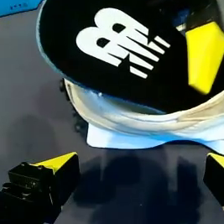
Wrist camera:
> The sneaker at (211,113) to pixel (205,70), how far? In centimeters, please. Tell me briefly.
The distance is about 2.8 cm.
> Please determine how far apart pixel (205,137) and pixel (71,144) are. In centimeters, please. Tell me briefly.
They're about 14.2 cm apart.
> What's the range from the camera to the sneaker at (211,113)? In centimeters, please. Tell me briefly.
Roughly 9.9 cm from the viewpoint.
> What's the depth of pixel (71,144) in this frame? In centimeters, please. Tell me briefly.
About 20.1 cm.
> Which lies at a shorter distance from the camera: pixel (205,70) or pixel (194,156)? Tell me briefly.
Closer: pixel (205,70)
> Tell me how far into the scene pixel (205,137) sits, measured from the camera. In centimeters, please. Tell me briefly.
Pixel (205,137) sits about 13.7 cm away.
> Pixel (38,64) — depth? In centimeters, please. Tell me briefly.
Close to 25.0 cm.
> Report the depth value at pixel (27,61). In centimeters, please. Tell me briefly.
Its depth is about 25.4 cm.
